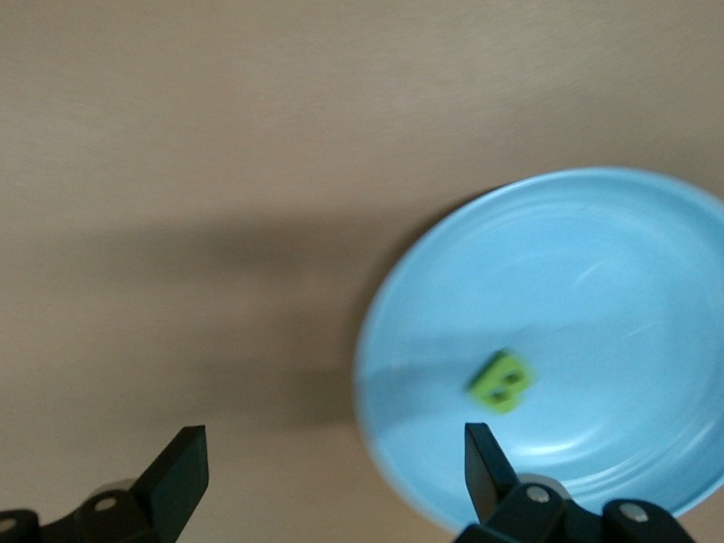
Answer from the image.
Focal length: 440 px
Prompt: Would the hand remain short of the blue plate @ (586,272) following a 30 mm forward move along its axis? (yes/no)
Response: yes

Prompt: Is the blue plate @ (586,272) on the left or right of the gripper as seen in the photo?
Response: right

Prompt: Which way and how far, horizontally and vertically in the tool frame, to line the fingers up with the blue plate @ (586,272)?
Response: right by 121 mm, up by 54 mm

